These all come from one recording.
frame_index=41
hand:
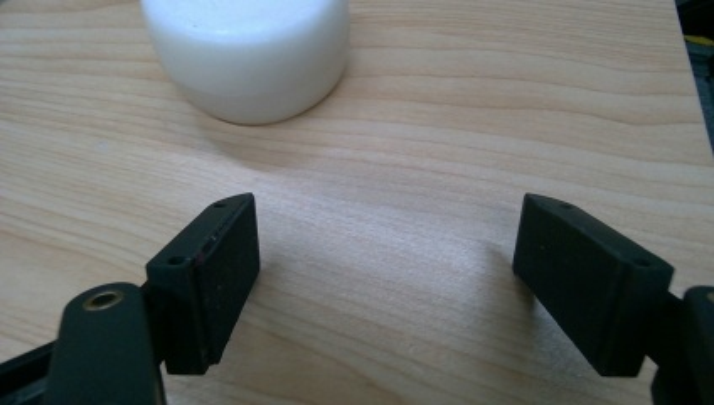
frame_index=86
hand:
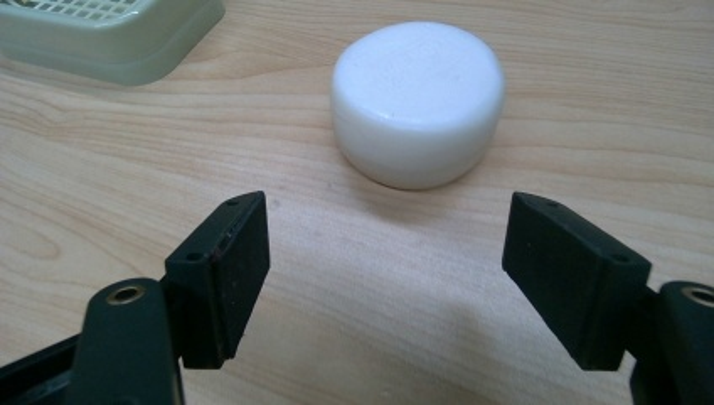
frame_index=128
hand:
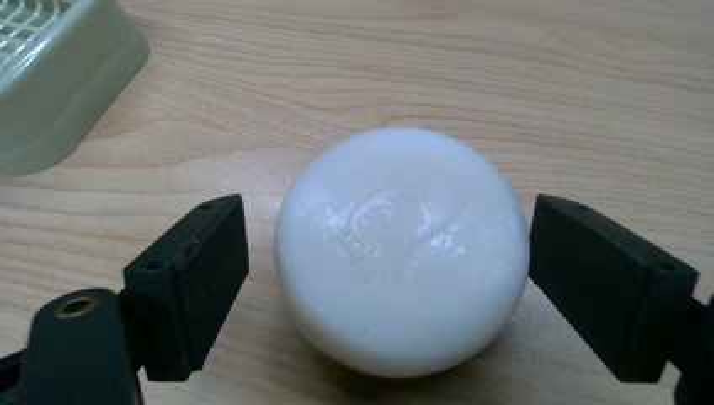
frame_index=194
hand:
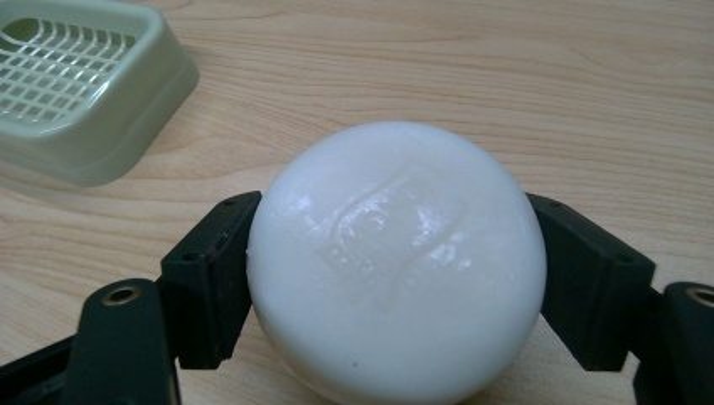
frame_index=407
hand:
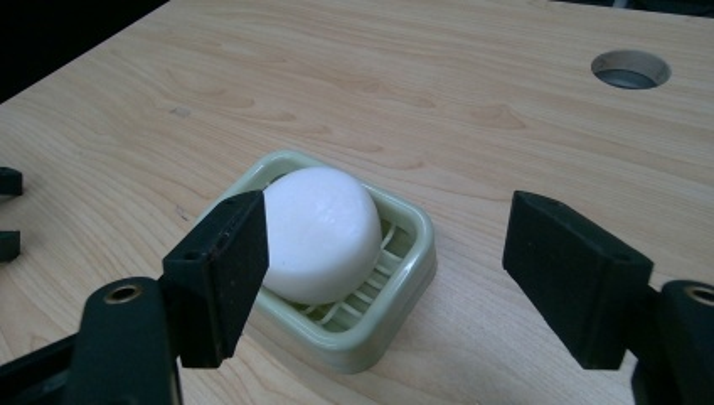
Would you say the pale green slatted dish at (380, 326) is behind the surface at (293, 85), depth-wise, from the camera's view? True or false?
false
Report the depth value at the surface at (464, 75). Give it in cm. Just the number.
29.7
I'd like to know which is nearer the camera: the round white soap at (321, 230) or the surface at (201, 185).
round white soap at (321, 230)
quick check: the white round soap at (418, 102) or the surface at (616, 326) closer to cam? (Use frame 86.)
surface at (616, 326)
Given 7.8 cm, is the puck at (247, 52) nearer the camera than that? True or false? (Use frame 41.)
false
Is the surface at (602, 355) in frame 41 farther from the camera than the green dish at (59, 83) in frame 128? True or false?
false
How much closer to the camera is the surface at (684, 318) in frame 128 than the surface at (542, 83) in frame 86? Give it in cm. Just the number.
11.4
